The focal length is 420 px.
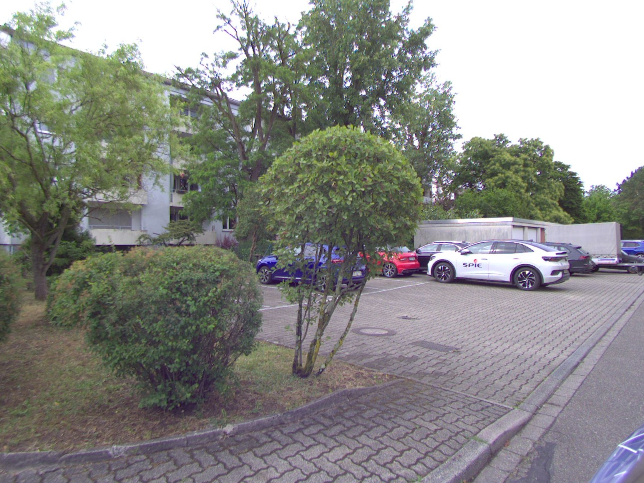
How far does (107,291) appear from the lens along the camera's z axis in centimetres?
297

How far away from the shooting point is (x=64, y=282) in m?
2.95

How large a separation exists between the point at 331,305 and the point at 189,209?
47.5ft

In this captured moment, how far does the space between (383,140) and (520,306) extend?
770 cm

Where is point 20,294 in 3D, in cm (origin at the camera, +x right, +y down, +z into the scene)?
(-288, 49, 383)

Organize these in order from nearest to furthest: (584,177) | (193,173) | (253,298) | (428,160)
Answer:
(253,298)
(193,173)
(428,160)
(584,177)

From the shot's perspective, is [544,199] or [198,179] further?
[544,199]

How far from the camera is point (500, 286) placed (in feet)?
47.8

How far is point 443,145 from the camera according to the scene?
48.8m

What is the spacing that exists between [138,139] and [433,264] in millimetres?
11572

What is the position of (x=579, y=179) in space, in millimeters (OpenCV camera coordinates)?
(32046, -7479, 54566)

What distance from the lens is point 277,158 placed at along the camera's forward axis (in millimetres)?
4405

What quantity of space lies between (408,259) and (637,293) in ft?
23.5

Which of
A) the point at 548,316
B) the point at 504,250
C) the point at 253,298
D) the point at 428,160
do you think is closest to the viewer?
the point at 548,316

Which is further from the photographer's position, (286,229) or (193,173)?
(193,173)

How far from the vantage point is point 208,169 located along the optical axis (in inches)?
877

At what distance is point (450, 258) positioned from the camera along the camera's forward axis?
15.4m

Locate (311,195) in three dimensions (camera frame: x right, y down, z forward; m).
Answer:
(-0.11, -0.41, 3.84)

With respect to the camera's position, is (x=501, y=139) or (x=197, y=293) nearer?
(x=197, y=293)

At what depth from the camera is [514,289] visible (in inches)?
541

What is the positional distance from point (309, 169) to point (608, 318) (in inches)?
300

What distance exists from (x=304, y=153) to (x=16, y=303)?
3082mm

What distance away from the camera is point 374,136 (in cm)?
406
